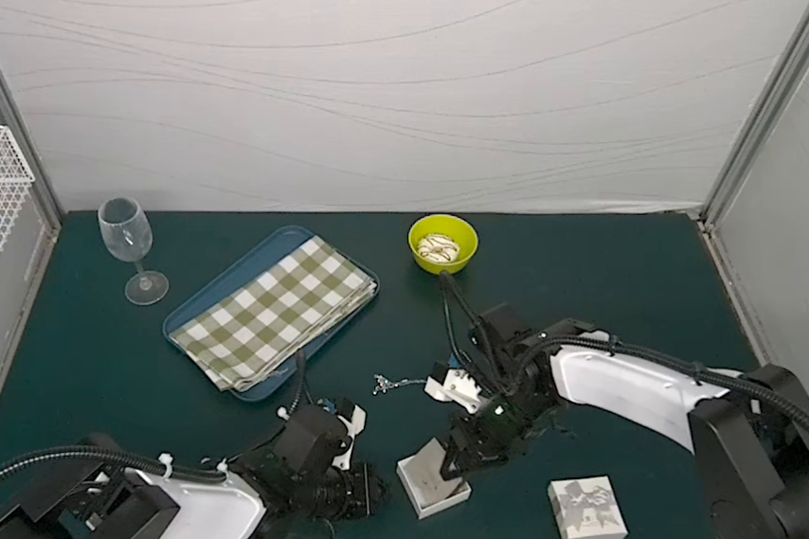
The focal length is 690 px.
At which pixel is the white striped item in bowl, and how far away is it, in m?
(438, 247), 1.153 m
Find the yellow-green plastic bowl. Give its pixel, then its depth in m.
(463, 233), 1.165 m
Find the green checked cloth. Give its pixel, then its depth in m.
(259, 329), 1.077 m
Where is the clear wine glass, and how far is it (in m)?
(124, 227), 0.997 m
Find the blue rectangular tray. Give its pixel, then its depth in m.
(238, 278), 1.141 m
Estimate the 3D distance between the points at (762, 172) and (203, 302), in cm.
93.6
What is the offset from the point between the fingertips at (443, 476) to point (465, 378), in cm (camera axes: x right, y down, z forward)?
2.5, -12.8, -1.6
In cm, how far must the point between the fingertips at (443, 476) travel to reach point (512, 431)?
13.7
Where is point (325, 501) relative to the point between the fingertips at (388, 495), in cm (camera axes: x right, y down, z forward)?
-7.7, -3.0, -11.7
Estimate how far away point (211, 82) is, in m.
1.059
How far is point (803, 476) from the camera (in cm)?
51.0
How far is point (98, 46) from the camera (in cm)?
100.5
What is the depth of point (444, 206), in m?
1.268
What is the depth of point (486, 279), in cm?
118.9
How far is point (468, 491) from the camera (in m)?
0.891
